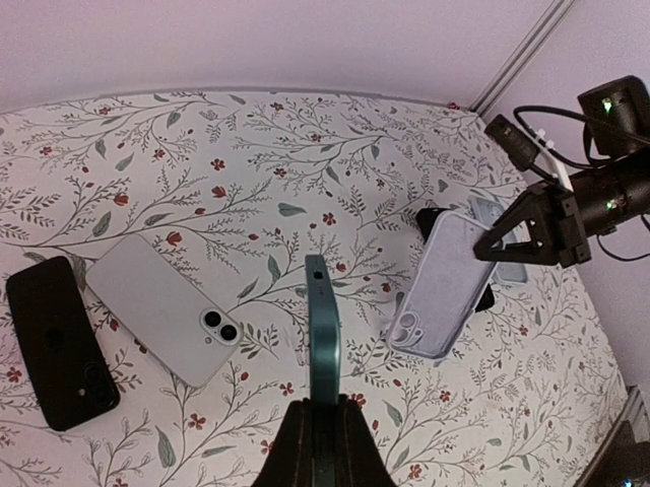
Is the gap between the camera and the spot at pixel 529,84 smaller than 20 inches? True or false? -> false
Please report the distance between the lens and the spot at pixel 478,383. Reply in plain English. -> The depth of the spot at pixel 478,383 is 13.8 inches.
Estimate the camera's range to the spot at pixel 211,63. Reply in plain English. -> The spot at pixel 211,63 appears at a camera distance of 16.7 inches.
